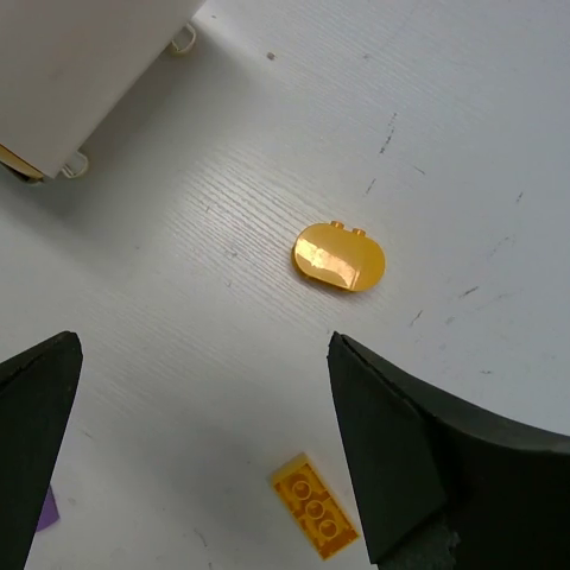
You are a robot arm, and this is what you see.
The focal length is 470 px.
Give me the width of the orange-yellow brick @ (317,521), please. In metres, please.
0.032 metres

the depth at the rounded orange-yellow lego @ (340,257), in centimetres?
32.0 centimetres

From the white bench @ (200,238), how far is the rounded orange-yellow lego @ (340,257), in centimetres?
10.6 centimetres

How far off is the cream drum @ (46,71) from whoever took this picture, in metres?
0.227 metres

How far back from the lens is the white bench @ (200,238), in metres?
0.357 metres

